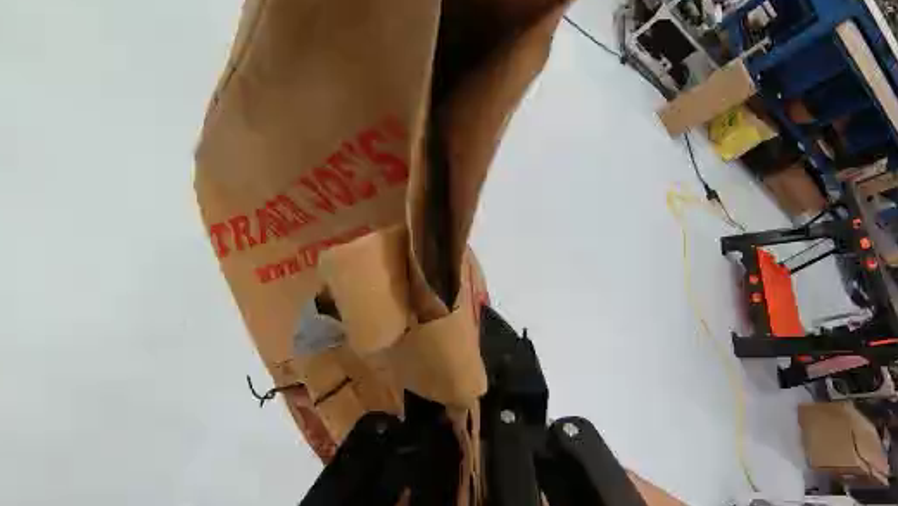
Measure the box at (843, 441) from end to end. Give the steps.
Actual size ≈ 38.5 cm
Edges: (840, 401), (846, 478)
Apparent size = √((846 - 840)² + (478 - 401)²) = 77 px
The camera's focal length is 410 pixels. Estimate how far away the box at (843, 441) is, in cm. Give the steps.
Distance = focal length · actual size / apparent size = 410 · 38.5 / 77 = 205.0 cm
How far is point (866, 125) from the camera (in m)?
2.752
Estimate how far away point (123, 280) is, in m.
0.782
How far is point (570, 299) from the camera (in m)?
1.500
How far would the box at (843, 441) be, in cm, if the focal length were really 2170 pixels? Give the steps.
Distance = focal length · actual size / apparent size = 2170 · 38.5 / 77 = 1085.0 cm
